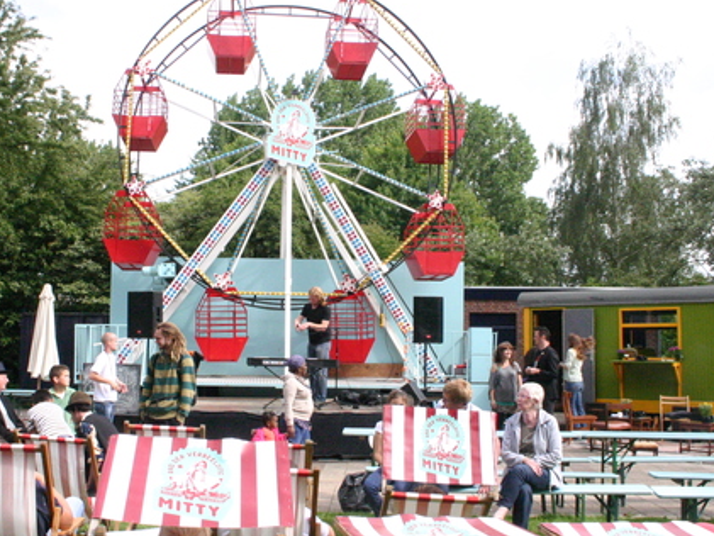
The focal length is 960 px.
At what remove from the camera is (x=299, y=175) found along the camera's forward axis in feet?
56.4

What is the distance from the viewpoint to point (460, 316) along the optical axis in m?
19.0

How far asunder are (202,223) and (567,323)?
1861 centimetres

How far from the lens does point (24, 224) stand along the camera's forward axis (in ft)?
75.9

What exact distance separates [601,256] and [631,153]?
3.69m

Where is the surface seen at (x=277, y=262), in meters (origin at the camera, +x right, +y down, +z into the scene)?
(-1.59, -0.12, 18.99)

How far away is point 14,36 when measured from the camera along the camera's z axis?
19202 mm

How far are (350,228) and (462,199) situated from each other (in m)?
23.7

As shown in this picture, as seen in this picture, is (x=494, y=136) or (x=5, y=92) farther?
(x=494, y=136)

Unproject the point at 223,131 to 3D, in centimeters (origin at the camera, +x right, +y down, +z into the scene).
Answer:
(-652, -664, 4633)

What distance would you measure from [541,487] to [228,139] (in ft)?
135

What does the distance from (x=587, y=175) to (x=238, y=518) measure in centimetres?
3063

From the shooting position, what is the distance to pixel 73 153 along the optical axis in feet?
68.3

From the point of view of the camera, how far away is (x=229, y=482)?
3.58 metres

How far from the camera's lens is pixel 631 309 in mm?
16258

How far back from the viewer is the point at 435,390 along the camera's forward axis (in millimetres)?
14665

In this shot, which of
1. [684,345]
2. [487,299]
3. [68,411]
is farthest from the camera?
[487,299]

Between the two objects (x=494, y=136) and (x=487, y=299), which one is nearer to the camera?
(x=487, y=299)

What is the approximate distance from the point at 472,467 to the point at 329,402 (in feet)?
24.7

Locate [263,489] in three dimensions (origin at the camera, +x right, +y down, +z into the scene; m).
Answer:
(-0.35, 0.82, 3.57)

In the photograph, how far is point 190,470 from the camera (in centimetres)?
360

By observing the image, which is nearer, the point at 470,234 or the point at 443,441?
the point at 443,441

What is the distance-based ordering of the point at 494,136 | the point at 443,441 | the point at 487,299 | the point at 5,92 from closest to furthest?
the point at 443,441, the point at 5,92, the point at 487,299, the point at 494,136
